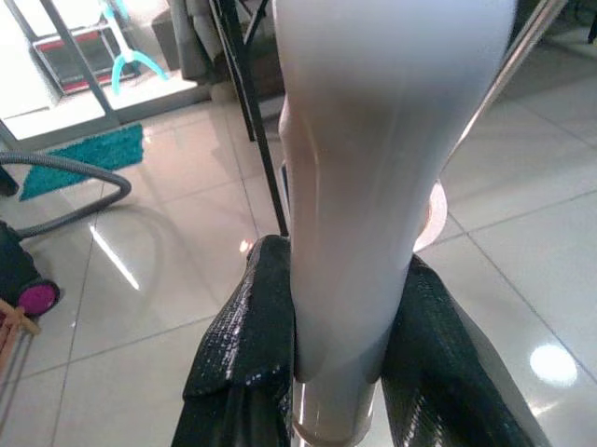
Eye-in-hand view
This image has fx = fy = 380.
- Which of these is closer to the viewer: the point at column 59, row 426 or the point at column 296, row 344?
A: the point at column 59, row 426
B: the point at column 296, row 344
- B
- Which of these is closer to the viewer: the point at column 76, row 171 or the point at column 367, row 318?
A: the point at column 367, row 318
B: the point at column 76, row 171
- A
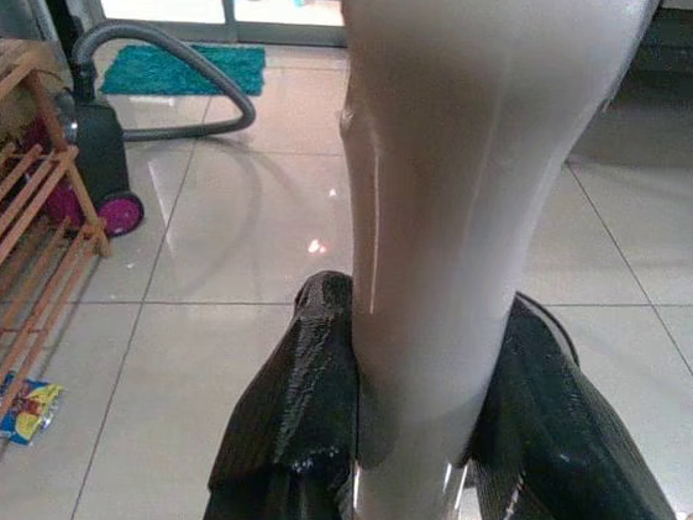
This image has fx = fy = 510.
- Which of these is closer to the viewer: the point at column 173, row 187 or the point at column 659, row 398?
A: the point at column 173, row 187
B: the point at column 659, row 398
- B
- Which of these is closer to the viewer: the point at column 423, row 511 or the point at column 67, row 260?
A: the point at column 423, row 511
B: the point at column 67, row 260
- A
